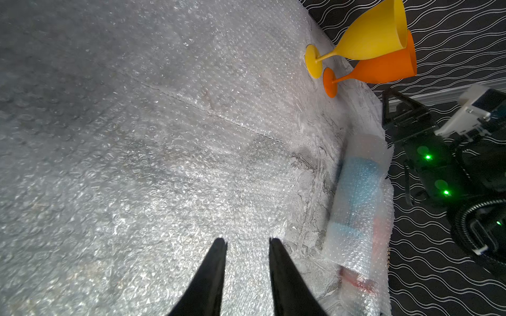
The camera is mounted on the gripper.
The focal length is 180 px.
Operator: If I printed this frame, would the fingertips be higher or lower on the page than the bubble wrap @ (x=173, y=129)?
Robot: lower
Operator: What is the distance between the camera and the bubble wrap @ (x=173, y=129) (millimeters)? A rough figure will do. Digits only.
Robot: 219
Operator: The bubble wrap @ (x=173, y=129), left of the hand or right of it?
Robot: left
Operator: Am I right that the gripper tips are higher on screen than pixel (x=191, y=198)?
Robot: no
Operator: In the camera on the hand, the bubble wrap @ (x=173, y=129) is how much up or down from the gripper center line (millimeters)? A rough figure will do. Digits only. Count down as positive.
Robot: -12
